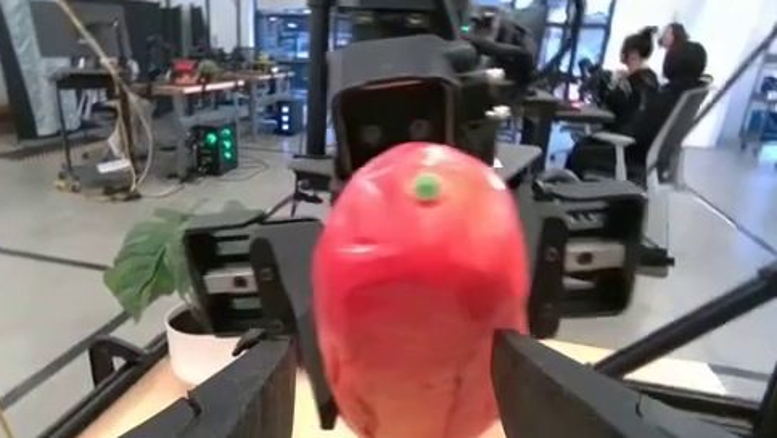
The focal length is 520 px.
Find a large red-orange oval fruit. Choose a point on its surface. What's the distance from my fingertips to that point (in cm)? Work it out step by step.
Where the fingertips would meet: at (391, 347), depth ≈ 11.0 cm
Large red-orange oval fruit: at (420, 252), depth ≈ 10.3 cm
Forward = object depth − fingertip depth = 10.3 − 11.0 = -0.7 cm
Right of the fingertips ≈ 0.5 cm
Down from the fingertips ≈ -2.0 cm
Straight-line distance = √(forward² + right² + down²) = √((-0.7)² + 0.5² + (-2.0)²) = 2.2 cm
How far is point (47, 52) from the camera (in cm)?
397.7
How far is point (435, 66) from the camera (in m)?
0.194
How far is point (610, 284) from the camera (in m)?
0.218
